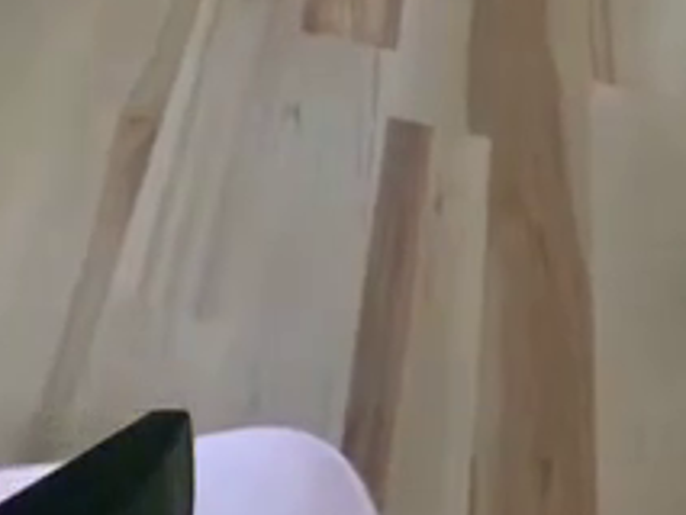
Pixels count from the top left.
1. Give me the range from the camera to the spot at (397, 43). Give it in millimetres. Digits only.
463
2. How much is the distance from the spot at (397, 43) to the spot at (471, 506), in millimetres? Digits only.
217
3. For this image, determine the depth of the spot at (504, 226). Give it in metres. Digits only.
0.409
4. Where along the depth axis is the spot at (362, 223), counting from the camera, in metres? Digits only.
0.399
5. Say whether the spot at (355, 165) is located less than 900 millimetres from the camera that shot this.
Yes.
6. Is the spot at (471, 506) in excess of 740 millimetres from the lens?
No.
